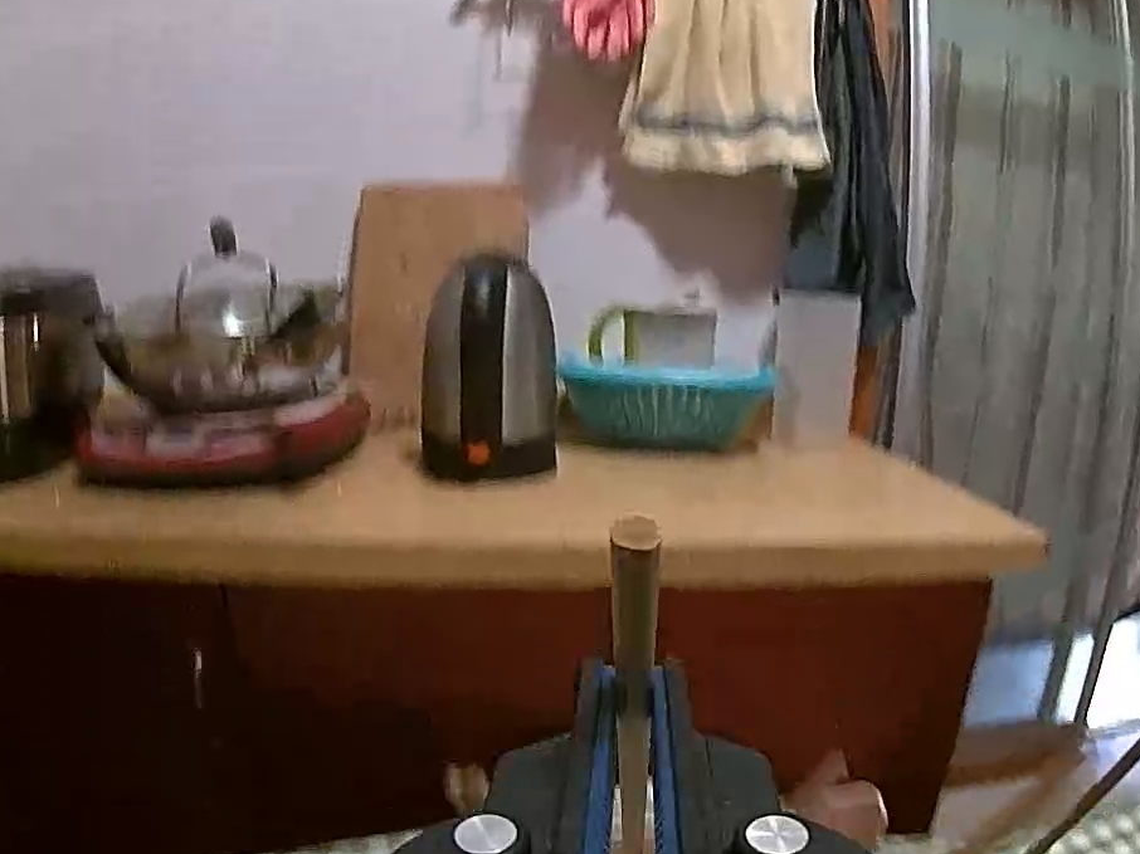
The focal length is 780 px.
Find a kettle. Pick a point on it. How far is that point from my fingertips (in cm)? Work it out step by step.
Where the fingertips would meet: at (633, 696), depth ≈ 13.1 cm
Kettle: at (491, 349), depth ≈ 72.9 cm
Ahead = object depth - fingertip depth = 72.9 - 13.1 = 59.8 cm
Right of the fingertips ≈ -13.7 cm
Down from the fingertips ≈ -17.4 cm
Distance = sqrt(ahead^2 + right^2 + down^2) = sqrt(59.8^2 + (-13.7)^2 + (-17.4)^2) = 63.8 cm
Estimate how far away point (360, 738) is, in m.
0.66
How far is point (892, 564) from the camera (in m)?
0.66
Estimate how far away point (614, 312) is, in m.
0.96
